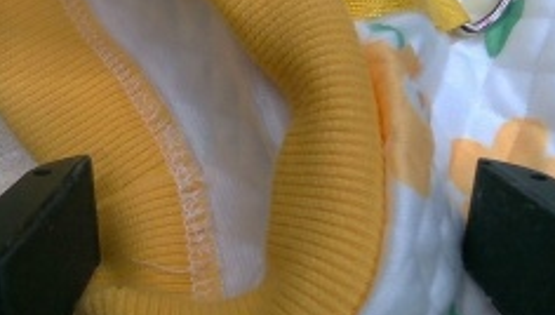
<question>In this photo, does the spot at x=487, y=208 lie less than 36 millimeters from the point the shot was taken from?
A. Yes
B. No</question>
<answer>B. No</answer>
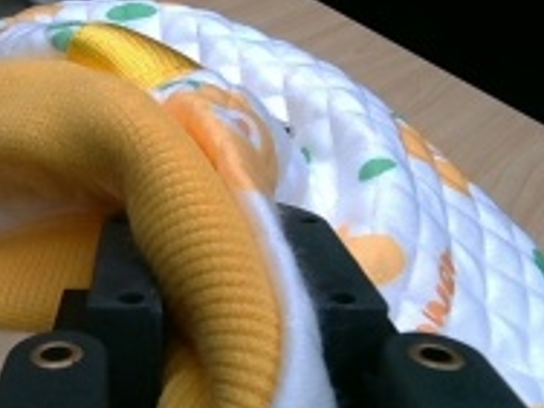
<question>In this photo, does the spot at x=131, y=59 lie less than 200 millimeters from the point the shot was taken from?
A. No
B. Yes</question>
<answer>B. Yes</answer>
